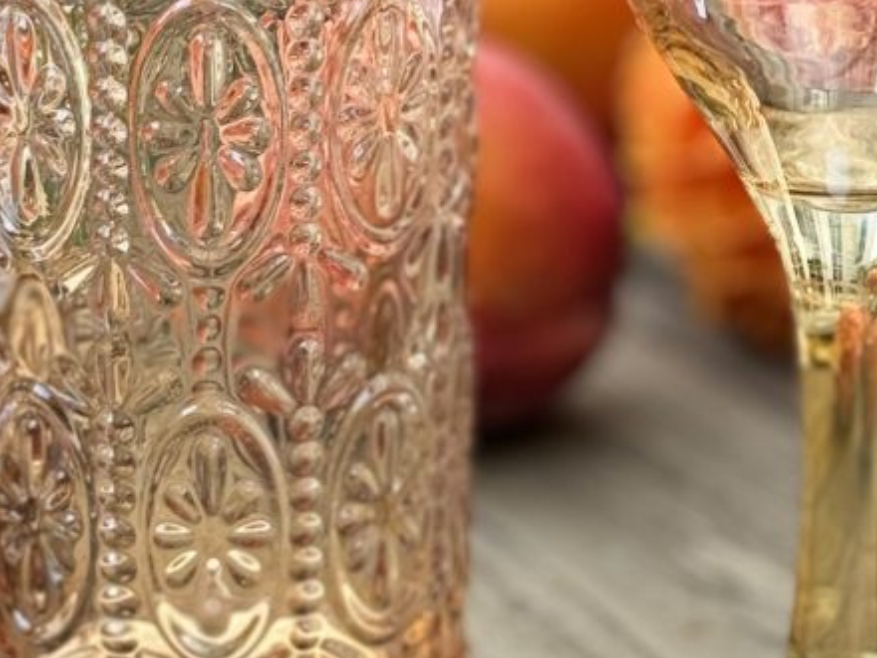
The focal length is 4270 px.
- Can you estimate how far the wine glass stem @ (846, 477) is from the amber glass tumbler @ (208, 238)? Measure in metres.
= 0.085
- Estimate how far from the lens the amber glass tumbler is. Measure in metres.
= 0.530
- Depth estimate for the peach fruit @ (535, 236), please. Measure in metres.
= 0.652
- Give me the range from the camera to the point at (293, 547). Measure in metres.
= 0.544
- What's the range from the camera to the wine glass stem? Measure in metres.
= 0.532
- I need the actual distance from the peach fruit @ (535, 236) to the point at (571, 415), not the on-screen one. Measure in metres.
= 0.041
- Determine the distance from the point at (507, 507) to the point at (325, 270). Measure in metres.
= 0.113
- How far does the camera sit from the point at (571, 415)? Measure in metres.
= 0.679
